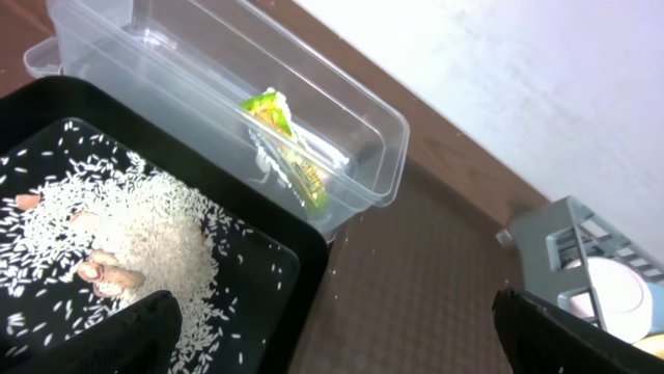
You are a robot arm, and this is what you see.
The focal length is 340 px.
**Is the black tray located at (60, 99) less than 23 cm from the gripper's fingertips?
A: No
B: Yes**
A

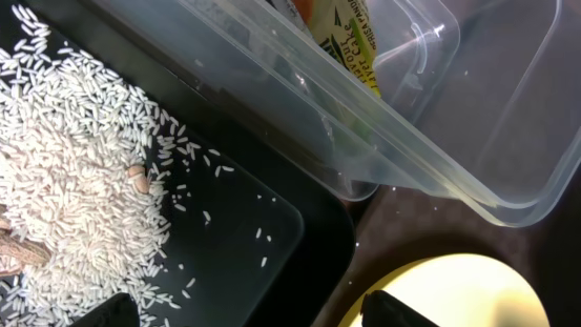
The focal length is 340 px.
**Is the round yellow plate located at (460, 288) less than 50 cm from the gripper's fingertips?
A: Yes
B: No**
A

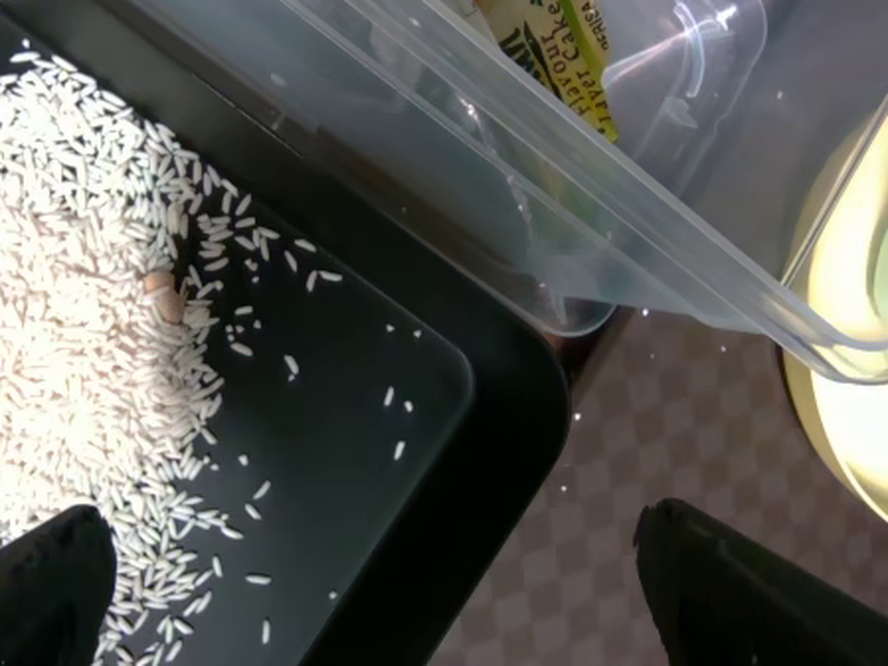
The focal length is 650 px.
**Is the black tray located at (380, 530) less than 5 cm from the gripper's fingertips?
A: Yes
B: No**
B

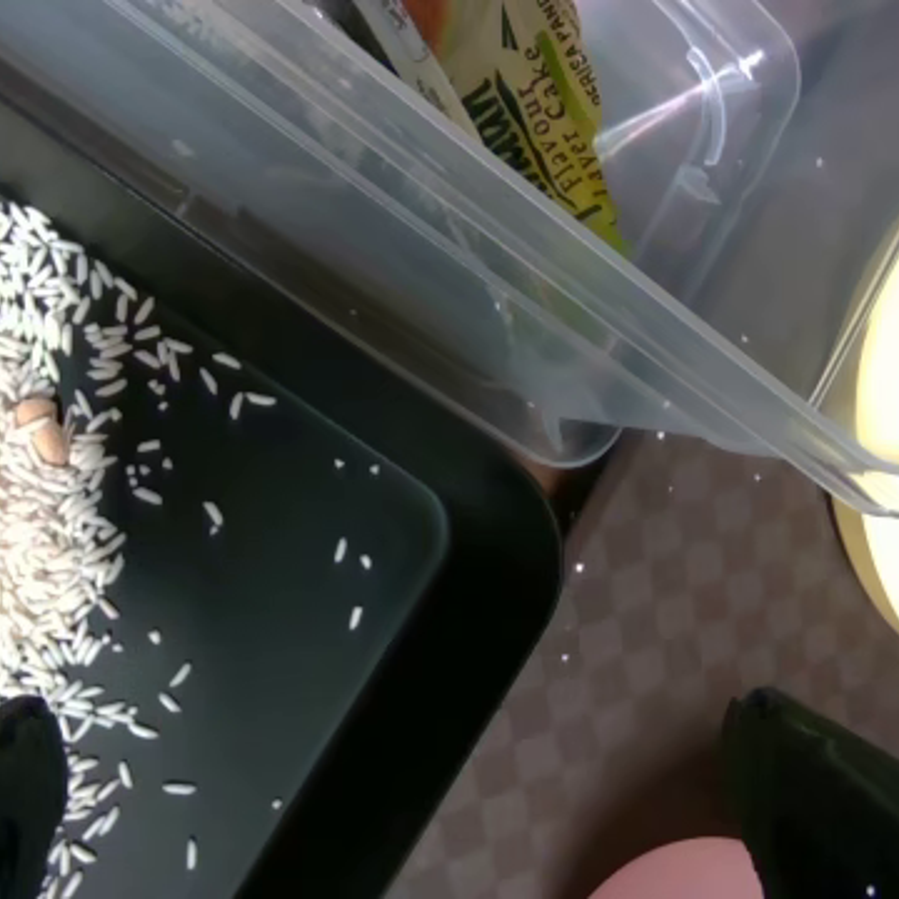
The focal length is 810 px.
**Is the black tray located at (368, 727) less than 20 cm from the gripper's fingertips?
A: Yes
B: No**
A

